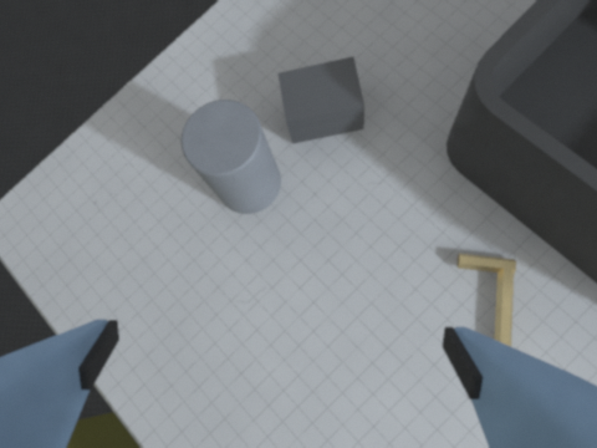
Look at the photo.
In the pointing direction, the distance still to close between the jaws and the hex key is 10.8 cm.
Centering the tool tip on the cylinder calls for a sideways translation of 2.1 cm left.
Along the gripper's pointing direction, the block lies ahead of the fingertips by 15.0 cm.
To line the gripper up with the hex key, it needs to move 10.0 cm right.
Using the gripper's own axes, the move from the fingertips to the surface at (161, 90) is 7.0 cm left, 3.9 cm up and 19.7 cm forward.
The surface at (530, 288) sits 16.6 cm from the gripper's fingertips.
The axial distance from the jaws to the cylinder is 10.4 cm.
